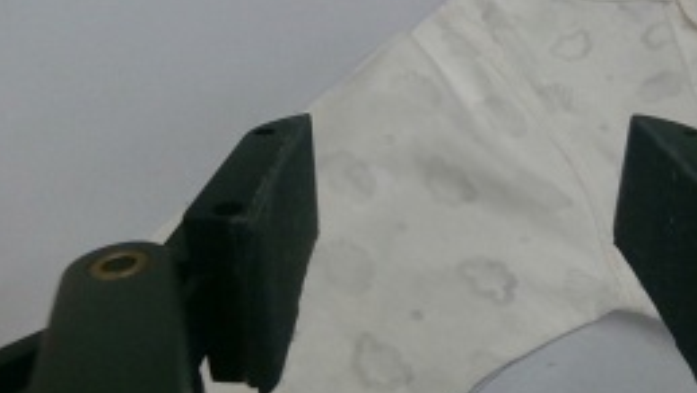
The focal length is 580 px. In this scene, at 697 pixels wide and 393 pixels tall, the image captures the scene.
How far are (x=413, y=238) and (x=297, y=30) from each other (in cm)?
9.8

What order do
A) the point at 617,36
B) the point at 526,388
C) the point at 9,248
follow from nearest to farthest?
the point at 526,388 → the point at 9,248 → the point at 617,36

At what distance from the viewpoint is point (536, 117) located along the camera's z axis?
0.698 ft

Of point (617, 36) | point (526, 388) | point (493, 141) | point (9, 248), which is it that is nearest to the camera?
point (526, 388)

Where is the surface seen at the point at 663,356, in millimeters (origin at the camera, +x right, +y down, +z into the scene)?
(98, 50, 168)

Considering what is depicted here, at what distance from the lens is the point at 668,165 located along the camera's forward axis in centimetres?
8.8

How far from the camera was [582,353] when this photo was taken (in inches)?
6.62

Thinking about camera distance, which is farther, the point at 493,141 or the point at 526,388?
the point at 493,141

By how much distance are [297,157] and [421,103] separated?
0.122 meters

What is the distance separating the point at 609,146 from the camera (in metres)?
0.206

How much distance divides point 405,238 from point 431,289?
1.9cm

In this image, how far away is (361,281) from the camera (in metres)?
0.180

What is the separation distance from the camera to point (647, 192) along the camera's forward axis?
0.095 metres

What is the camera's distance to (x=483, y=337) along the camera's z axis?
0.560 feet

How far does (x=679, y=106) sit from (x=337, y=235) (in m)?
0.145

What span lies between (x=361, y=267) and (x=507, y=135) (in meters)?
0.074

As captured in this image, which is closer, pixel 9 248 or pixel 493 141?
pixel 9 248

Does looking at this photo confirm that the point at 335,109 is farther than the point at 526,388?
Yes

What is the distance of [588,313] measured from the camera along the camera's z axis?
0.175 meters

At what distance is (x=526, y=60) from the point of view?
0.740ft

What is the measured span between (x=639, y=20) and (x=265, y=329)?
0.745ft

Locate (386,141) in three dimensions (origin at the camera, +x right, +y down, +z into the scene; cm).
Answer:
(1.4, -1.9, 20.6)

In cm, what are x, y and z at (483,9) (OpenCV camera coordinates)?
(5.6, -7.8, 23.9)
